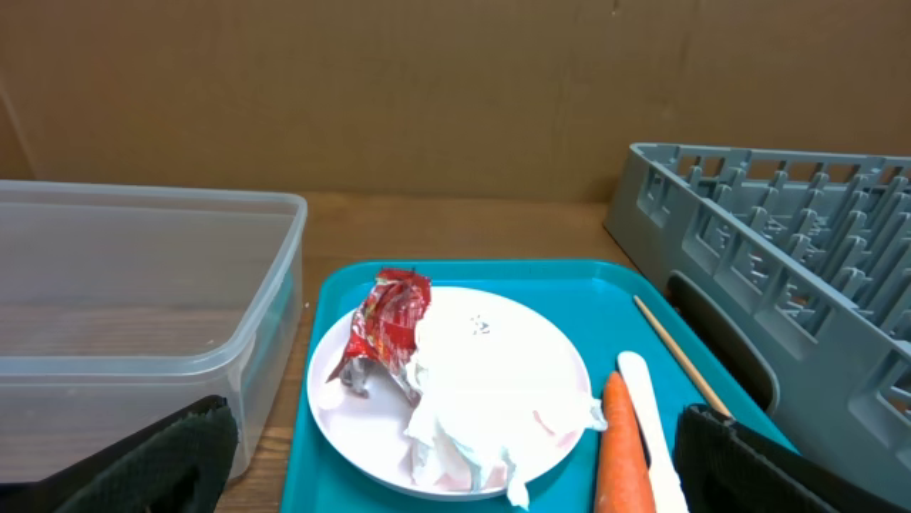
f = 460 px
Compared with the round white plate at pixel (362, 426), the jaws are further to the right in the image.
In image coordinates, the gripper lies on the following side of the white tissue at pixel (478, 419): left.
